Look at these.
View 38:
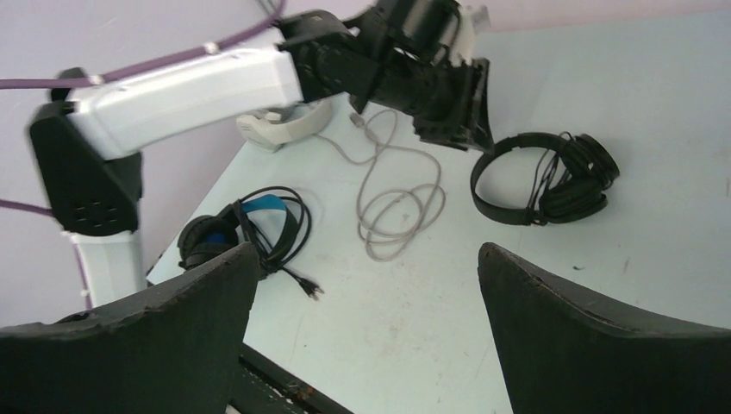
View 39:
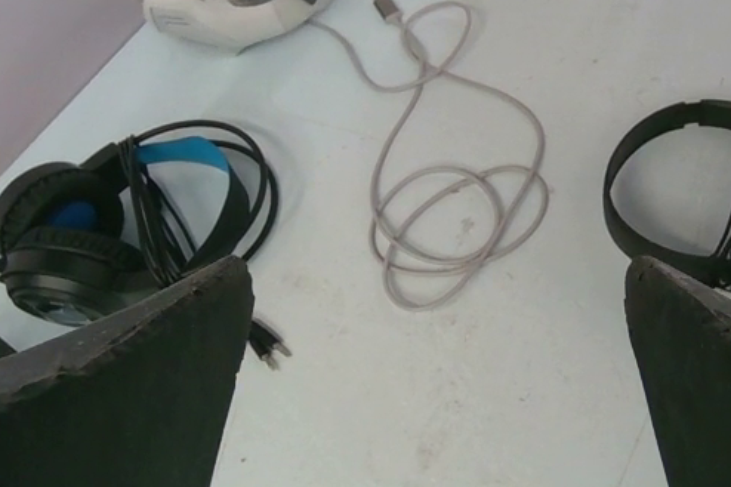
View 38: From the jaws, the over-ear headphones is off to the right as seen in the photo.
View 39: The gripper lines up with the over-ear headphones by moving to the left.
